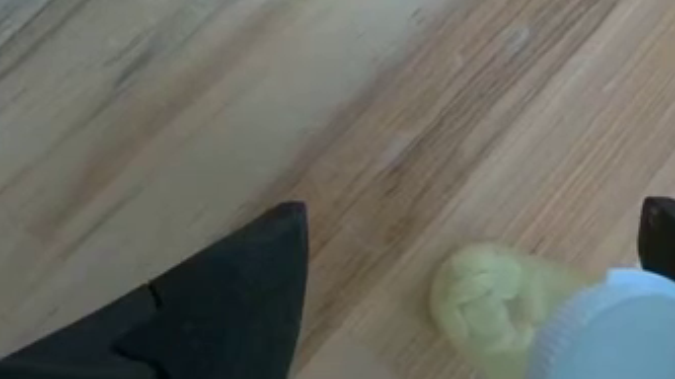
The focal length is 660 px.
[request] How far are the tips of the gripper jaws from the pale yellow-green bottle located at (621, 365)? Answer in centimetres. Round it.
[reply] 5 centimetres
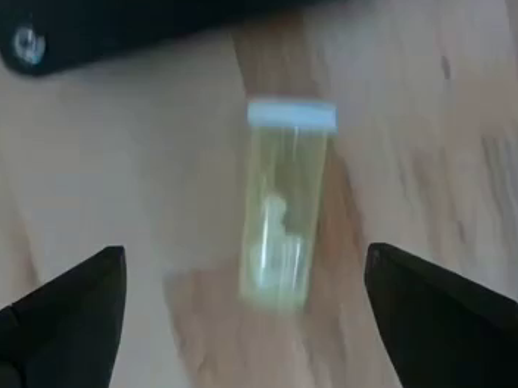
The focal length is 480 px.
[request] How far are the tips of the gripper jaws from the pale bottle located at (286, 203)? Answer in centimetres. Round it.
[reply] 6 centimetres
